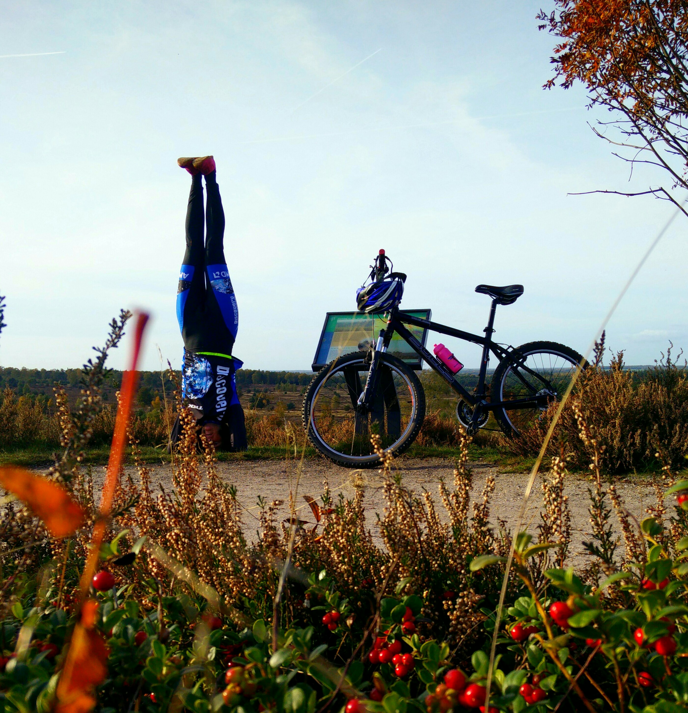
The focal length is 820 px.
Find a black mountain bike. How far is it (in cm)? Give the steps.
Position in the image: (402, 393)
Edges: (301, 413), (580, 355)
Apparent span = √((580 − 301)² + (413 − 355)²) = 285 px
Physical span ≈ 164.1 cm
Depth = focal length × physical span ÷ apparent span = 820 × 164.1 ÷ 285 = 472.1 cm
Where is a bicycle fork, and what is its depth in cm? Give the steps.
Position in the image: (373, 374)
Edges: (364, 408), (383, 329)
Apparent span = √((383 − 364)² + (408 − 329)²) = 81 px
Physical span ≈ 46.2 cm
Depth = focal length × physical span ÷ apparent span = 820 × 46.2 ÷ 81 = 467.7 cm
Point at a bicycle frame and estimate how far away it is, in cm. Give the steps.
Position in the image: (444, 372)
Edges: (377, 342), (552, 389)
Apparent span = √((552 − 377)² + (389 − 342)²) = 181 px
Physical span ≈ 104.4 cm
Depth = focal length × physical span ÷ apparent span = 820 × 104.4 ÷ 181 = 473.0 cm
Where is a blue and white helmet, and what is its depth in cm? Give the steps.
Position in the image: (380, 294)
Edges: (358, 306), (403, 283)
Apparent span = √((403 − 358)² + (306 − 283)²) = 51 px
Physical span ≈ 29.3 cm
Depth = focal length × physical span ÷ apparent span = 820 × 29.3 ÷ 51 = 471.1 cm
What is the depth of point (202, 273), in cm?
510.4
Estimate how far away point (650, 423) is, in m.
4.20
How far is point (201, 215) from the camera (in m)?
5.16
